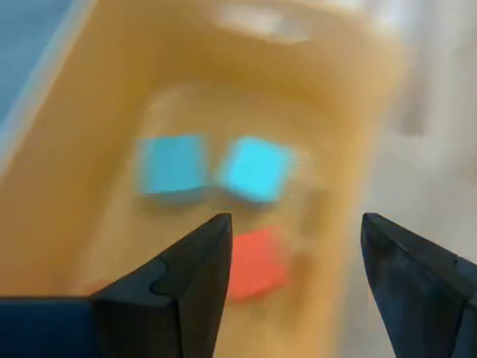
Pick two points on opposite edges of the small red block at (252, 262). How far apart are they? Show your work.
Physical size ≈ 3.0 cm
Opposite edges: (247, 233), (259, 294)
Apparent size = √((259 - 247)² + (294 - 233)²) = 62 px
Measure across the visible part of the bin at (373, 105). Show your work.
Physical size ≈ 14.6 cm
Opposite edges: (19, 121), (359, 199)
Apparent size = √((359 - 19)² + (199 - 121)²) = 349 px
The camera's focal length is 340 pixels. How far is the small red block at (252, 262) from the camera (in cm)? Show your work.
Depth = focal length · physical size / apparent size = 340 · 3.0 / 62 = 16.5 cm
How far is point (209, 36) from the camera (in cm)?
19.4
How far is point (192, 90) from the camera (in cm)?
21.7
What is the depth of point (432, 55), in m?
0.246
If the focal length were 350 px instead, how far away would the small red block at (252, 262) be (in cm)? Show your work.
Depth = focal length · physical size / apparent size = 350 · 3.0 / 62 = 16.9 cm
